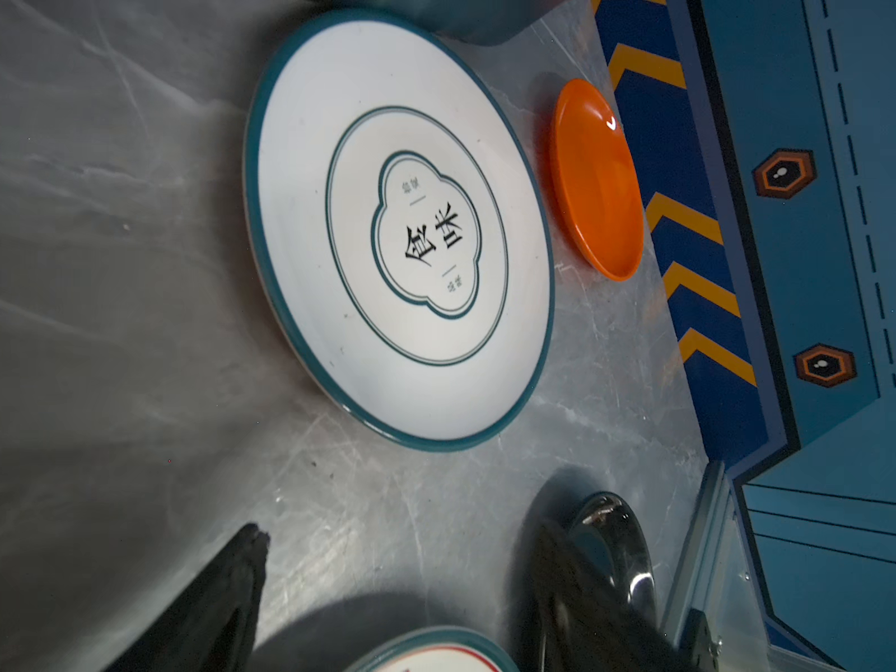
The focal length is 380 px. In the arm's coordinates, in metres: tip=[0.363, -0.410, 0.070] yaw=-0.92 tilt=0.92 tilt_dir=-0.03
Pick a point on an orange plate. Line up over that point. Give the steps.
Orange plate: at (595, 176)
Going straight down, the gripper lands at: (302, 507)
Error right in the picture ≈ 0.245 m
Error up in the picture ≈ 0.213 m
Picture right, in the arm's axes = (cos(yaw), sin(yaw)) = (cos(-0.92), sin(-0.92)) = (0.606, -0.796)
Picture up, in the arm's axes = (-sin(yaw), cos(yaw)) = (0.796, 0.606)
Move = error right × picture right + error up × picture up = 0.245 × (0.606, -0.796) + 0.213 × (0.796, 0.606) = (0.318, -0.066) m
New position = tip + move = (0.363, -0.410) + (0.318, -0.066) = (0.681, -0.476) m
Length of the move = √(0.318² + (-0.066)²) = 0.325 m
Lined up already (within 0.02 m)? 0.325 ≥ 0.02, so no
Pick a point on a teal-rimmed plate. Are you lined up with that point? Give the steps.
Teal-rimmed plate: at (400, 243)
Going straight down, the gripper lands at: (302, 507)
Error right in the picture ≈ 0.040 m
Error up in the picture ≈ 0.102 m
Picture right, in the arm's axes = (cos(yaw), sin(yaw)) = (cos(-0.92), sin(-0.92)) = (0.606, -0.796)
Picture up, in the arm's axes = (-sin(yaw), cos(yaw)) = (0.796, 0.606)
Move = error right × picture right + error up × picture up = 0.040 × (0.606, -0.796) + 0.102 × (0.796, 0.606) = (0.105, 0.030) m
New position = tip + move = (0.363, -0.410) + (0.105, 0.030) = (0.468, -0.380) m
Length of the move = √(0.105² + 0.030²) = 0.109 m
Lined up (within 0.02 m)? 0.109 ≥ 0.02, so no
